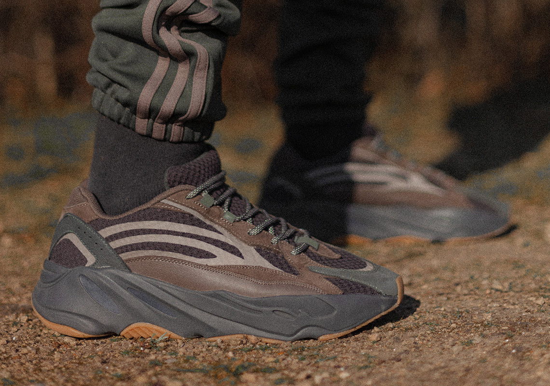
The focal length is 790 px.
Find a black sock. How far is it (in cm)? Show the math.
Location: (132, 166)
Edges: (89, 179), (204, 143)
Span in pixels = √((204 − 89)² + (179 − 143)²) = 121 px
Physical span ≈ 10.4 cm
Distance from the camera = focal length × physical span ÷ span in pixels = 790 × 10.4 ÷ 121 = 67.9 cm
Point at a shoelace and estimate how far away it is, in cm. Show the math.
Location: (250, 214)
Edges: (199, 186), (316, 247)
Span in pixels = √((316 − 199)² + (247 − 186)²) = 132 px
Physical span ≈ 11.5 cm
Distance from the camera = focal length × physical span ÷ span in pixels = 790 × 11.5 ÷ 132 = 68.8 cm
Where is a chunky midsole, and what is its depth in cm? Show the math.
Location: (192, 307)
Edges: (32, 296), (387, 310)
Span in pixels = √((387 − 32)² + (310 − 296)²) = 355 px
Physical span ≈ 29.2 cm
Distance from the camera = focal length × physical span ÷ span in pixels = 790 × 29.2 ÷ 355 = 65.0 cm
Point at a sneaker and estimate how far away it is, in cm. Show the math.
Location: (202, 268)
Edges: (48, 257), (400, 284)
Span in pixels = √((400 − 48)² + (284 − 257)²) = 353 px
Physical span ≈ 29.6 cm
Distance from the camera = focal length × physical span ÷ span in pixels = 790 × 29.6 ÷ 353 = 66.2 cm
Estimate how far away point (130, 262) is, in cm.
66.3
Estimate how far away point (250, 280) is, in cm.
65.6
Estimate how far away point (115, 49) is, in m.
0.64
